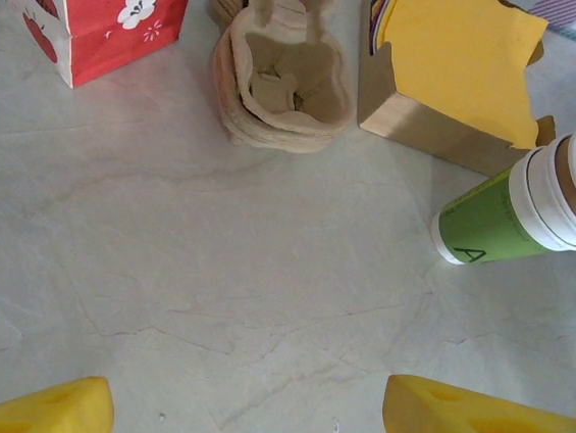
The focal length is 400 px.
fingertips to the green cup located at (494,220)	0.32 m
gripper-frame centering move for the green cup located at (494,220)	0.21 m right, then 0.05 m down
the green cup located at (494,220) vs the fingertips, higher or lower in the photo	higher
